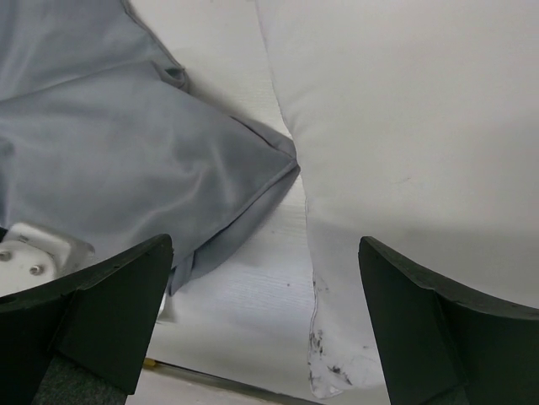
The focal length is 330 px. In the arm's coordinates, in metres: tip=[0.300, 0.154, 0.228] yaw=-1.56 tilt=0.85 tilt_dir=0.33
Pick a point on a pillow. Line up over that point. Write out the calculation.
Pillow: at (408, 99)
Going straight down, the gripper lands at: (307, 220)
Error right in the image ≈ 0.060 m
Error up in the image ≈ 0.067 m
Image right, in the arm's axes = (cos(yaw), sin(yaw)) = (cos(-1.56), sin(-1.56)) = (0.011, -1.000)
Image up, in the arm's axes = (-sin(yaw), cos(yaw)) = (1.000, 0.011)
Move = error right × image right + error up × image up = 0.060 × (0.011, -1.000) + 0.067 × (1.000, 0.011) = (0.068, -0.059) m
Target = tip + move = (0.300, 0.154) + (0.068, -0.059) = (0.368, 0.095) m
Distance to move = √(0.068² + (-0.059)²) = 0.090 m
Lined up to begin with (within 0.02 m)? 0.090 ≥ 0.02, so no
